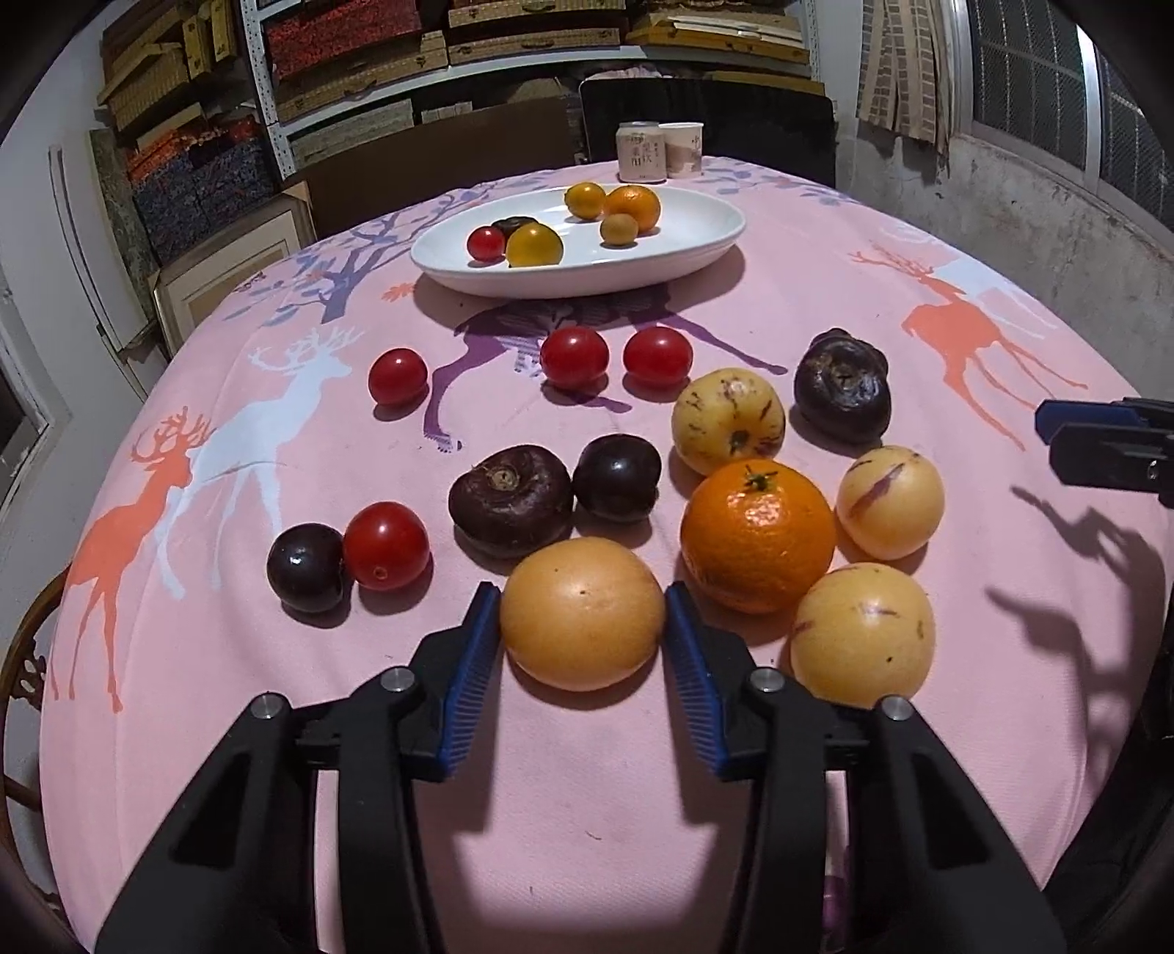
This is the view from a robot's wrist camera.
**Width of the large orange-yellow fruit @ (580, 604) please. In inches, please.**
roughly 1.7 in

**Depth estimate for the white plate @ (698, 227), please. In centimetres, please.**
roughly 32.3 cm

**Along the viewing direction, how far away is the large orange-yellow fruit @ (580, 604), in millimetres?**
roughly 105 mm

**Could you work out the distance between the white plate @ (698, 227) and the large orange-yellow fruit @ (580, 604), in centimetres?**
roughly 34.1 cm

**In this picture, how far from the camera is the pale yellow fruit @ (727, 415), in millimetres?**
roughly 141 mm

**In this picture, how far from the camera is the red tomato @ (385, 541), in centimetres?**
roughly 13.2 cm

